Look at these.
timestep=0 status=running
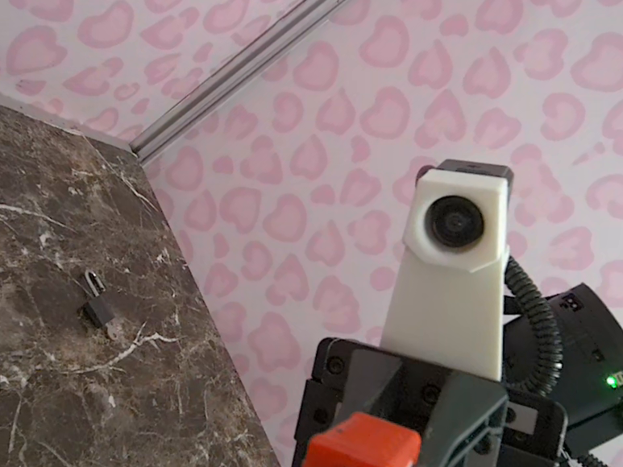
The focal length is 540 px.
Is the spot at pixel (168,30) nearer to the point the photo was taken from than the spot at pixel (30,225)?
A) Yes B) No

B)

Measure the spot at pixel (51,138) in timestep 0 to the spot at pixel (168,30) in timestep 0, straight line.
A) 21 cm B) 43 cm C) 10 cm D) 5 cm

A)

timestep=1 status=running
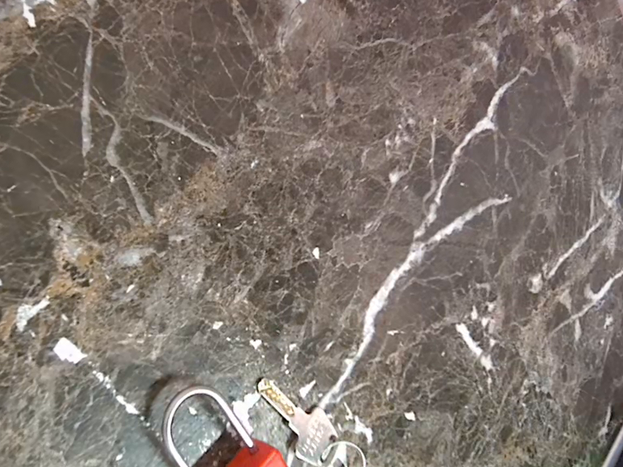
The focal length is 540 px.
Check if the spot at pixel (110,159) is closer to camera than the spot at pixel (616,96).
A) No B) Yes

B)

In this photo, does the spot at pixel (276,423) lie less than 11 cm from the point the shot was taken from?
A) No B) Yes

A)

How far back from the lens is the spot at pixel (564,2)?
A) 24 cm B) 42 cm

B)

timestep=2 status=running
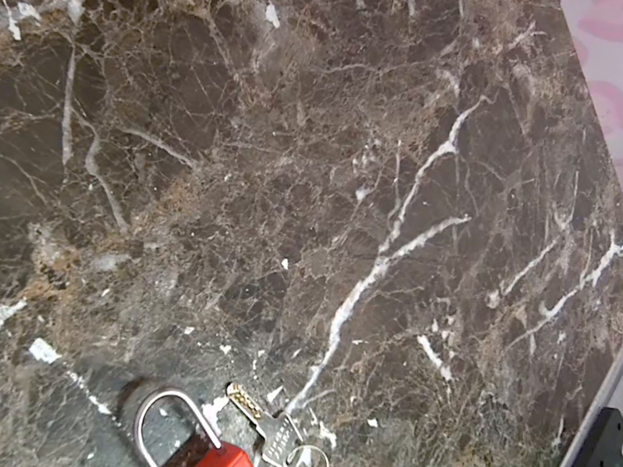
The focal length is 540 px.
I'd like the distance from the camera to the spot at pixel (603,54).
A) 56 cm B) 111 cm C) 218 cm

A)

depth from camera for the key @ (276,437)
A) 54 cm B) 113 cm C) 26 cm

C)

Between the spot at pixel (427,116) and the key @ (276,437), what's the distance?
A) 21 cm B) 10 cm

A)

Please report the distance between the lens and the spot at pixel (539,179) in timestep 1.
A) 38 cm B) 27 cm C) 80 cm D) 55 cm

A)

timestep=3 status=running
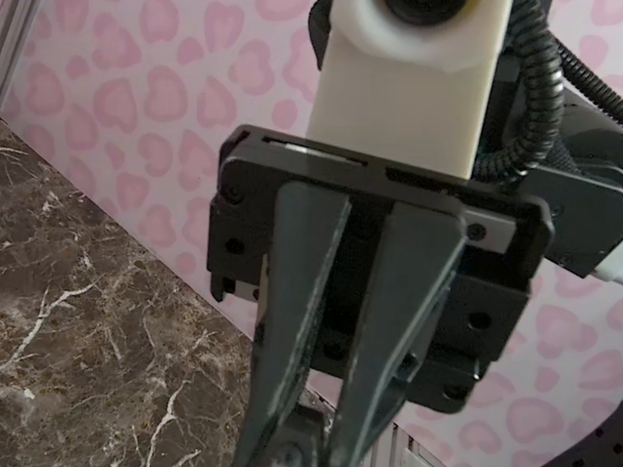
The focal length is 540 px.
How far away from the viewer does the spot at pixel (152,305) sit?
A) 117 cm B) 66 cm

B)

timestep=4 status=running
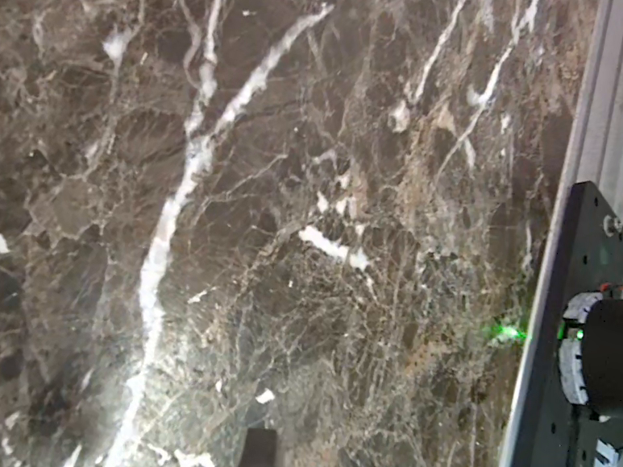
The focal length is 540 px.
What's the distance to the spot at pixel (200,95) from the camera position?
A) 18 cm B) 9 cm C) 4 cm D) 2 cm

A)

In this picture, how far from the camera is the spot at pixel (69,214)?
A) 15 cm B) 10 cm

A)

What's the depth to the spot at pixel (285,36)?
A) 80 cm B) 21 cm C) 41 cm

B)

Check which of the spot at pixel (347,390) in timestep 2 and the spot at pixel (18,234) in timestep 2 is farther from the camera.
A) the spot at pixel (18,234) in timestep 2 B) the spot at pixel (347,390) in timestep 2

B)

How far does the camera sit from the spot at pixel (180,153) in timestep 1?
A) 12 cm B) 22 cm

B)

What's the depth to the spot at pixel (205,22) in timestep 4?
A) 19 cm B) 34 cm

A)

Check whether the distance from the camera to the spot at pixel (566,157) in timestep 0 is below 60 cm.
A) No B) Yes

A)

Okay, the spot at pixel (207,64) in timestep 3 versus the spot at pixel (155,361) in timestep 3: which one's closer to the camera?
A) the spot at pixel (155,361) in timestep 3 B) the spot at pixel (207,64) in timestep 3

A)

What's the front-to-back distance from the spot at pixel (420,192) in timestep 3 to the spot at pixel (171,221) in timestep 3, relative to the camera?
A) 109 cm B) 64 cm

B)

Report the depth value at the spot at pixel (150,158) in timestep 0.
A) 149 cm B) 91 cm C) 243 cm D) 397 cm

B)

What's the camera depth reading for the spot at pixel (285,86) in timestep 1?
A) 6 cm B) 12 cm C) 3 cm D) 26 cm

D)

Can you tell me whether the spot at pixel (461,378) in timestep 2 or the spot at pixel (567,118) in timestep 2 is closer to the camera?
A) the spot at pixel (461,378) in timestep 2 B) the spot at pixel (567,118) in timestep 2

A)

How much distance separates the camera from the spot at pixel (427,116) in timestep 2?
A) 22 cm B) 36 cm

B)

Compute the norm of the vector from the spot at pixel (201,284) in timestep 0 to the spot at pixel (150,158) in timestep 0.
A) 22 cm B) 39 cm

A)

